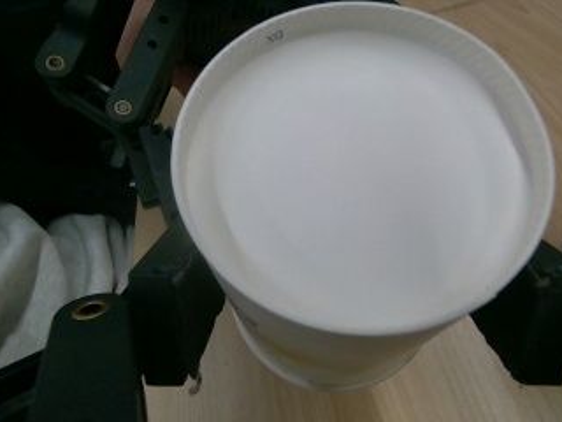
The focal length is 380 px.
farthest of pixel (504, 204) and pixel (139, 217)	Pixel (139, 217)
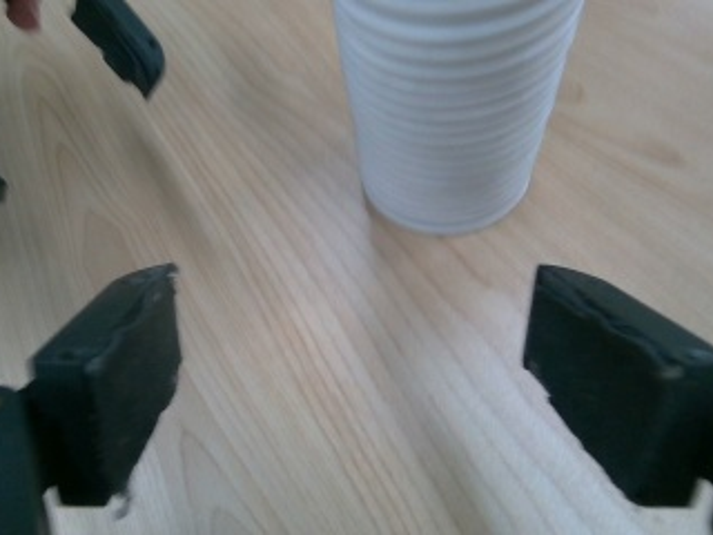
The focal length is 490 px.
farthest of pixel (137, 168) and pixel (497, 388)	Pixel (137, 168)
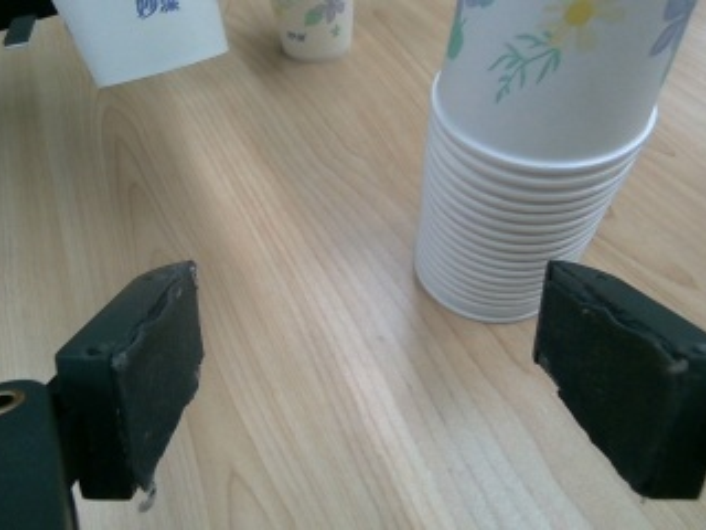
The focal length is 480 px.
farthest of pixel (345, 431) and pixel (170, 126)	Pixel (170, 126)
